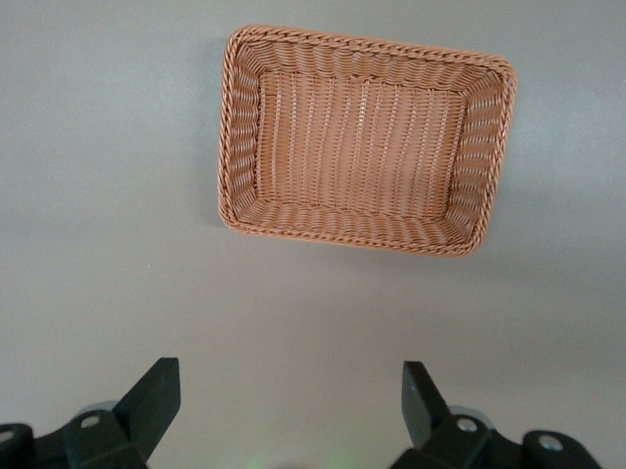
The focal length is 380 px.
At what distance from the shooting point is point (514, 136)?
0.52 m

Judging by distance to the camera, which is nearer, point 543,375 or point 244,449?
point 543,375

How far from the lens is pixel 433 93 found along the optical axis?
498 mm

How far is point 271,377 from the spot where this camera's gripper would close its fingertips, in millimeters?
487

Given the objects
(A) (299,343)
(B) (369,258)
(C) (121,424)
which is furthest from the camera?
(A) (299,343)

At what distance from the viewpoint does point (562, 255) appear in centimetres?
56.3

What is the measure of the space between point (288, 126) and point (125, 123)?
22.3cm

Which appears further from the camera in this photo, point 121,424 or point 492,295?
point 492,295

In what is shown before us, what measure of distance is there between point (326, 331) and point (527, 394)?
14.00 inches

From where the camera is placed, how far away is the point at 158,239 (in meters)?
0.56

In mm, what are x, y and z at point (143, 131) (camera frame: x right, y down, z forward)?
(-238, -148, 518)

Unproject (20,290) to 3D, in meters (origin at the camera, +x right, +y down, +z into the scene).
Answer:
(-0.455, 0.080, 0.578)

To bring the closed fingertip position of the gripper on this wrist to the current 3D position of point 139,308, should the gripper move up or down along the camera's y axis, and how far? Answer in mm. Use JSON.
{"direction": "down", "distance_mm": 46}

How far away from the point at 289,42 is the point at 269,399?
533 millimetres

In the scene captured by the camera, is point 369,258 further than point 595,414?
No

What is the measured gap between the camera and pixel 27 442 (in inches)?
3.96

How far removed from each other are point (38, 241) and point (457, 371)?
67.8 centimetres

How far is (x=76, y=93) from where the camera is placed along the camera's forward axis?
505 mm

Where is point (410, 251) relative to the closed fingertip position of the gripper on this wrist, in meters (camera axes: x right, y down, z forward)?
(0.135, -0.045, 0.337)

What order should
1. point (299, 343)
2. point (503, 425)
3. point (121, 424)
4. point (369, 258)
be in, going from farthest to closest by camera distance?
point (503, 425)
point (299, 343)
point (369, 258)
point (121, 424)

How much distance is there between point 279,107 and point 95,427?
45.9 cm

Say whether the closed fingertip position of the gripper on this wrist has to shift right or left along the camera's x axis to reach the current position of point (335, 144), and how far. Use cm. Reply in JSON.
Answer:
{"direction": "right", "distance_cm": 3.6}

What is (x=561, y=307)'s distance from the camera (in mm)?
585

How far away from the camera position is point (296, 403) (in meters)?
0.63

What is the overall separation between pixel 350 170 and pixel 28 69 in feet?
1.47

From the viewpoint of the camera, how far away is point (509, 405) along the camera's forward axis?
0.63 m

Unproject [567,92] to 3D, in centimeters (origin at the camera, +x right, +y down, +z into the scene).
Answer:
(33.8, -19.7, 50.5)
